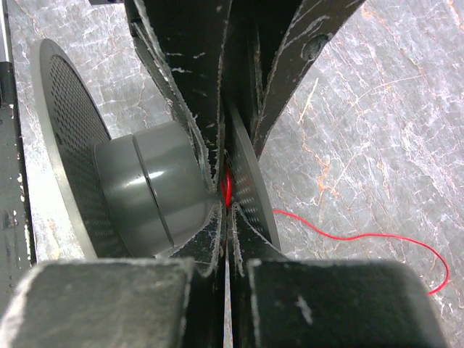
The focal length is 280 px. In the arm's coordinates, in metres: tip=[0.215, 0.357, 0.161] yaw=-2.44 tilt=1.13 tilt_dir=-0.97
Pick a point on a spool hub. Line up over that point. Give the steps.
Spool hub: at (141, 191)
Where the gripper would land: (226, 209)
Gap right in the picture: about -0.044 m
Gap up in the picture: about 0.010 m
Picture right, in the arm's axes = (cos(yaw), sin(yaw)) = (cos(-2.44), sin(-2.44)) = (-0.764, -0.645)
Picture up, in the arm's axes = (-sin(yaw), cos(yaw)) = (0.645, -0.764)
Move = gap right * picture right + gap up * picture up = -0.044 * (-0.764, -0.645) + 0.010 * (0.645, -0.764) = (0.040, 0.021) m
Target = tip + move = (0.215, 0.357) + (0.040, 0.021) = (0.255, 0.378) m
Distance to move = sqrt(0.040^2 + 0.021^2) = 0.045 m
Lined up before moving (within 0.02 m)? 0.045 >= 0.02, so no
